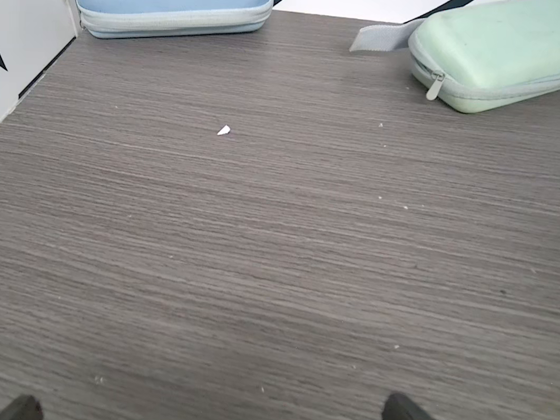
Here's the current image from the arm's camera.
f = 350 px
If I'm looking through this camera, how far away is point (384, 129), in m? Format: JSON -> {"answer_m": 0.279}
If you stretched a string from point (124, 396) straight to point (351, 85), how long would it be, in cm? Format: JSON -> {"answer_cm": 27.6}
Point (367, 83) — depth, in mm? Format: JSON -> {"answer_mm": 322}
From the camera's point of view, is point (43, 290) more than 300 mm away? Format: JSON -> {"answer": false}
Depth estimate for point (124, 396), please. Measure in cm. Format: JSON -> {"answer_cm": 13.5}
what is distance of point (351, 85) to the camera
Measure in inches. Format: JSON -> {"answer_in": 12.5}
